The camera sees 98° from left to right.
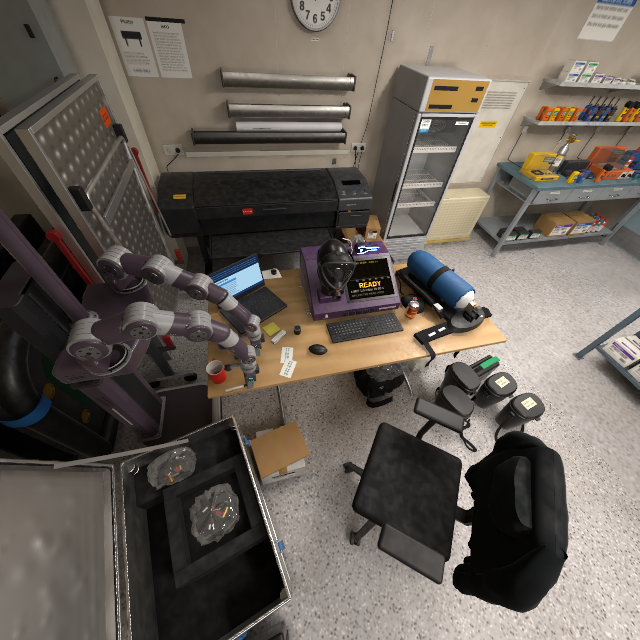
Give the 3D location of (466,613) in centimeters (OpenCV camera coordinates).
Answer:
(74.4, 149.1, 140.9)

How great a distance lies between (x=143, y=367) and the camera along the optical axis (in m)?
2.173

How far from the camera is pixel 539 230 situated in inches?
134.35

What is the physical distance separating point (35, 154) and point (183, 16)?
66.78 inches

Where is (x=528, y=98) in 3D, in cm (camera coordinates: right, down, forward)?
(206.5, -219.4, 274.7)

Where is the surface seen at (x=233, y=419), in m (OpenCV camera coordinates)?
(-0.440, 0.506, 1.411)

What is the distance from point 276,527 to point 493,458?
1218 mm

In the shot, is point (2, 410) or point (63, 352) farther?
point (2, 410)

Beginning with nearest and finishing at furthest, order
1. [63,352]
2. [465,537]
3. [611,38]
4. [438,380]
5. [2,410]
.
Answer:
[63,352], [2,410], [465,537], [438,380], [611,38]

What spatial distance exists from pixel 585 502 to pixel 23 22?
4.161 meters

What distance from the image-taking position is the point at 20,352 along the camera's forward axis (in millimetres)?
1180

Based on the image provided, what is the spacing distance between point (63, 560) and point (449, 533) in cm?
146.7

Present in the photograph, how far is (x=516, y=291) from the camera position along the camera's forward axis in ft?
10.116

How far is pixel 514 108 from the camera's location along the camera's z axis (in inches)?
109.24

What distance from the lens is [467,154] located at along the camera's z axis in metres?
3.021

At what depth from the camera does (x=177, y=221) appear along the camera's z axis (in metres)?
2.200

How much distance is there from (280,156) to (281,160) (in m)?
0.036

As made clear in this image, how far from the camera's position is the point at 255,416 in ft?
6.509

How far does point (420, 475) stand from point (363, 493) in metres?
0.301

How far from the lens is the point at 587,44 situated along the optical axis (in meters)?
2.517

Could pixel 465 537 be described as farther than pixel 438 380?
No

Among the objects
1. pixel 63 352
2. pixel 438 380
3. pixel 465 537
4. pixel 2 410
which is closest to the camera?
pixel 63 352

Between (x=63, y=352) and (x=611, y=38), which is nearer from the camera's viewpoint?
(x=63, y=352)
